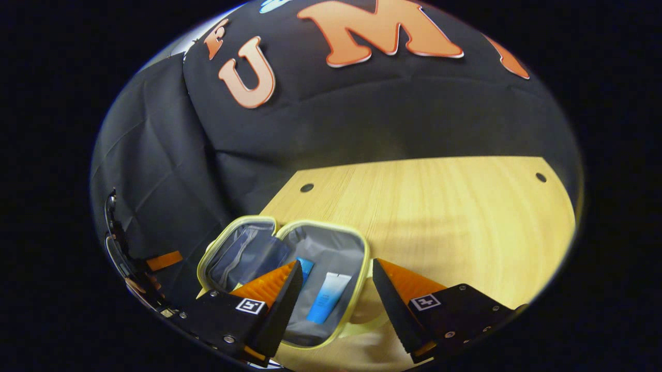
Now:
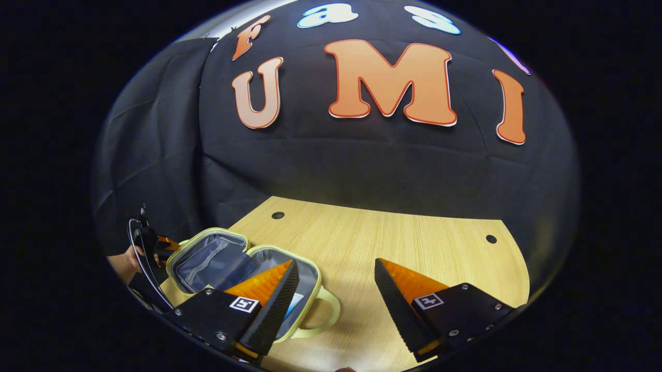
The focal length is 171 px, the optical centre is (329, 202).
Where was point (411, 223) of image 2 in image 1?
[455, 168]
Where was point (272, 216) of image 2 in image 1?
[301, 190]
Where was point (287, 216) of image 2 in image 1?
[317, 186]
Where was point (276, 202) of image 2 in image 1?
[303, 175]
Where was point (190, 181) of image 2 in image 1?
[207, 179]
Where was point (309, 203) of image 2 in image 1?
[339, 168]
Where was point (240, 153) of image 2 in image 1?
[250, 135]
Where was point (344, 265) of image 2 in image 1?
[393, 226]
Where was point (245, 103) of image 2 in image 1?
[239, 87]
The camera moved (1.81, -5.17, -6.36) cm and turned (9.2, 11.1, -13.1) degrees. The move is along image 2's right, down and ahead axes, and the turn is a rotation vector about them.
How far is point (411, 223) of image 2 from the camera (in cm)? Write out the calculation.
Match in image 1: (455, 168)
Lens distortion: too large to triangulate
Depth: about 54.5 cm
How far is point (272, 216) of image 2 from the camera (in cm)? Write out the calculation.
Match in image 1: (301, 190)
Lens distortion: small
Without the rotation = (301, 190) rotated by (-9.2, -11.1, 13.1) degrees = (266, 207)
Disparity in y = 207 - 216 = -9 px, too small to triangulate
Depth: about 64.7 cm
